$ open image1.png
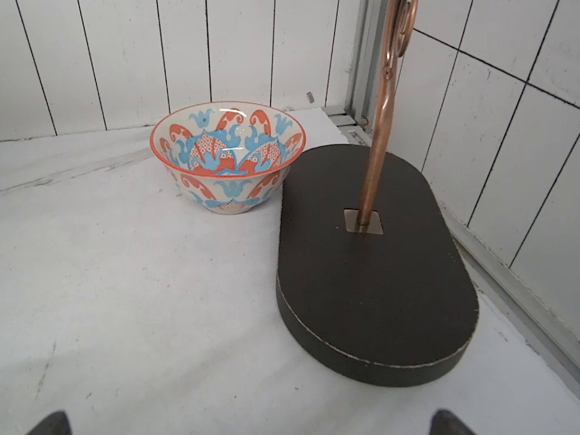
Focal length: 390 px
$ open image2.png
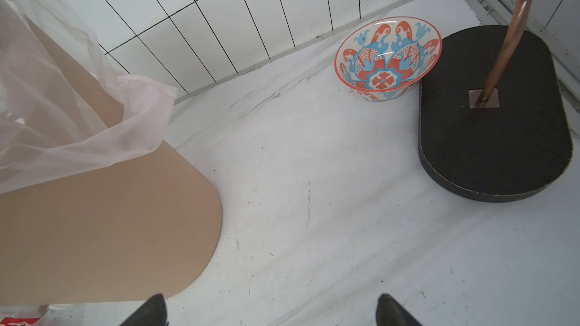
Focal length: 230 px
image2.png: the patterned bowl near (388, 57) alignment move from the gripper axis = 6.7in to the right; 3.1in up.
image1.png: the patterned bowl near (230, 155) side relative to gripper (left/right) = Left.
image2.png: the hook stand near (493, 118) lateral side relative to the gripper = Right.
